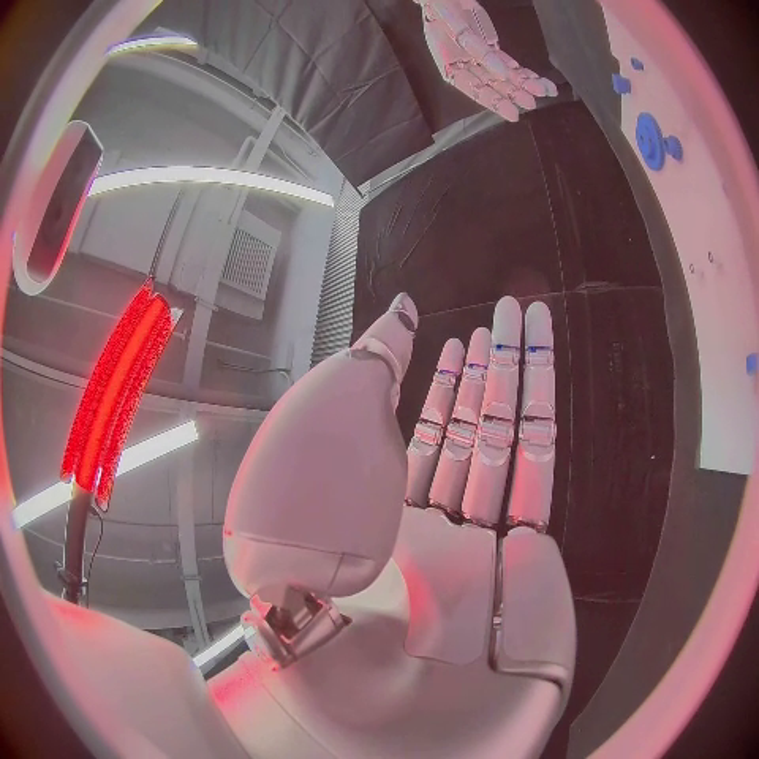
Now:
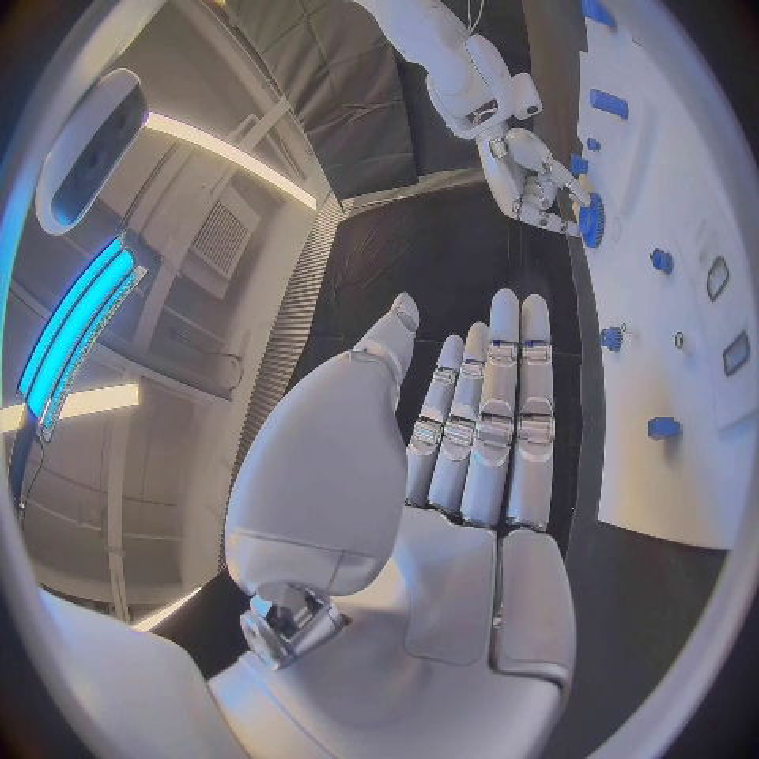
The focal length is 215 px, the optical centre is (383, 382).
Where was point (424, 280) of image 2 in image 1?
[463, 242]
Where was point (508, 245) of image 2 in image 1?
[544, 183]
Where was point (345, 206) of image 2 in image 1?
[363, 191]
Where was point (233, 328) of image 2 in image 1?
[276, 343]
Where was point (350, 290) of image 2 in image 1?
[387, 273]
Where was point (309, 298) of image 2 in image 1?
[345, 293]
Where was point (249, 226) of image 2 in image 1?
[272, 243]
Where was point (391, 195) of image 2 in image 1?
[408, 164]
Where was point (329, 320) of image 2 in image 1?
[371, 309]
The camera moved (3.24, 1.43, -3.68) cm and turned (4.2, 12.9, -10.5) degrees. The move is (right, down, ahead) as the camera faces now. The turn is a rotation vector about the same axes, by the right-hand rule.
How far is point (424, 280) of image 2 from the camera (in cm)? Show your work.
Same point in image 1: (463, 242)
Lens distortion: too large to triangulate
Estimated depth: about 88.8 cm
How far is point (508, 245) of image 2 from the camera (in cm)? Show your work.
Same point in image 1: (544, 183)
Lens distortion: too large to triangulate
Estimated depth: about 72.0 cm
